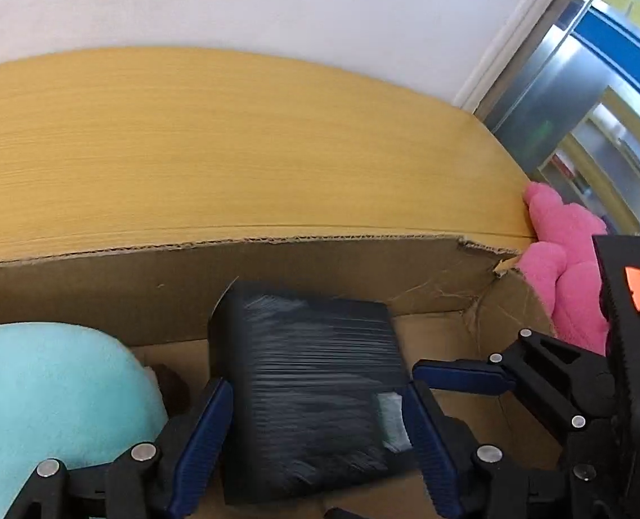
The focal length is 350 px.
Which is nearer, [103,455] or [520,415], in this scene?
[103,455]

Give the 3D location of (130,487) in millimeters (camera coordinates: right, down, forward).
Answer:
(-41, 48, 54)

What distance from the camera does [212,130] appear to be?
1.061ft

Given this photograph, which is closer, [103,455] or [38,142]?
[103,455]

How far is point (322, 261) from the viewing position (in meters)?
0.18

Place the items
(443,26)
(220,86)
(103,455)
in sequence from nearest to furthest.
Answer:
(103,455)
(220,86)
(443,26)

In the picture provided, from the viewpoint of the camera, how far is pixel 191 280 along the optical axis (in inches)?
6.15

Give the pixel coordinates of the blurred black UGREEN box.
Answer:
(310,397)

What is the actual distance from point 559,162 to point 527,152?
90mm

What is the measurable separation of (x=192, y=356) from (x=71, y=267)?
92mm

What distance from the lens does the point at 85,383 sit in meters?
0.08

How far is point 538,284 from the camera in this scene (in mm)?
311

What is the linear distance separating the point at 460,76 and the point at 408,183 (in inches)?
17.78

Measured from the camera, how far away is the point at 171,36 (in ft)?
1.37

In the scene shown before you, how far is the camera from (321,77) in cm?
49.8

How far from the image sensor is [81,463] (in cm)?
6.8

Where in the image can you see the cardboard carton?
(180,268)

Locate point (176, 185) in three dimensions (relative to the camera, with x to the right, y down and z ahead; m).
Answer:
(-0.118, -0.063, 0.264)

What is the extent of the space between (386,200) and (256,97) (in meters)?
0.21
